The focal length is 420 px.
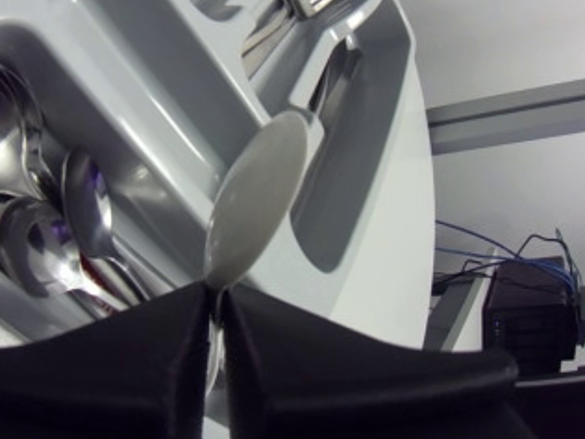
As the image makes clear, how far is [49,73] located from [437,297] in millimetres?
1104

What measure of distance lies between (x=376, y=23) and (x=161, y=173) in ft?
0.946

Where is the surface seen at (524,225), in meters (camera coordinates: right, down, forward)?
(0.675, 0.031, 1.086)

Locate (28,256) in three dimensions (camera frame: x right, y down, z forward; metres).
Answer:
(-0.076, 0.013, 0.106)

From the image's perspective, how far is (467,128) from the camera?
554 mm

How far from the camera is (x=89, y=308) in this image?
139 millimetres

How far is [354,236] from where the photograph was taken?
0.233 meters

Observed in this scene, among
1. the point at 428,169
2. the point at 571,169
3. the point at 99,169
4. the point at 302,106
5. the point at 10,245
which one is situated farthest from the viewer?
the point at 571,169

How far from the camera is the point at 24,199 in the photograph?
0.368ft

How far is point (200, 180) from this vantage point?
186 mm

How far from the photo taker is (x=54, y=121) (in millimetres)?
123

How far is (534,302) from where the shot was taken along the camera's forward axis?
78.1cm

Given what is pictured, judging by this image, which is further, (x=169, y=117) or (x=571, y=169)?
(x=571, y=169)

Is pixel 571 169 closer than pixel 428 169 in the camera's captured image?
No

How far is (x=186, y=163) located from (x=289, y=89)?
0.087 m

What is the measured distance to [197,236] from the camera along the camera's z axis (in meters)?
0.157

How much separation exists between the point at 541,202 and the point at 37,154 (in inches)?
45.36
